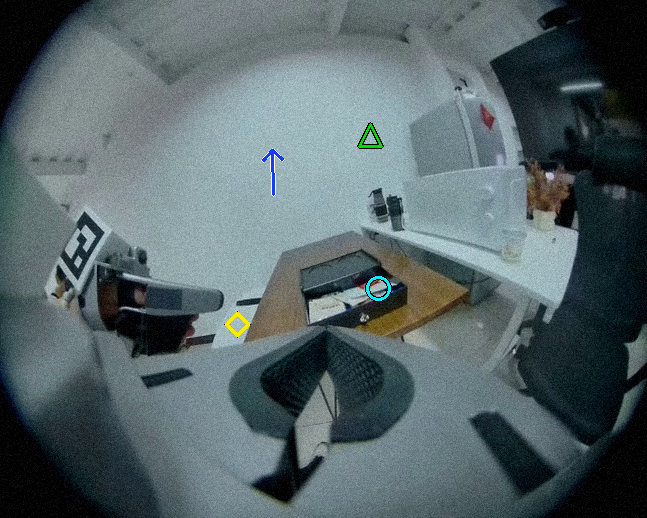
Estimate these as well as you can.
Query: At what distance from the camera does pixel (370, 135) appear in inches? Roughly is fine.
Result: Maybe 40 inches.
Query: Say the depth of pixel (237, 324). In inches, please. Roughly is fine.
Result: Its depth is about 34 inches.
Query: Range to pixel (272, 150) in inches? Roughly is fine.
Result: Roughly 38 inches.
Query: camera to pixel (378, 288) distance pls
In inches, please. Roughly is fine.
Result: Estimated at 15 inches.
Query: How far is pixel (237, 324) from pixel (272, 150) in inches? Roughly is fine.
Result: Straight line: 49 inches.
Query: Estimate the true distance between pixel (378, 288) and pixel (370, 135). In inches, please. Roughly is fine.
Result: That's roughly 49 inches.
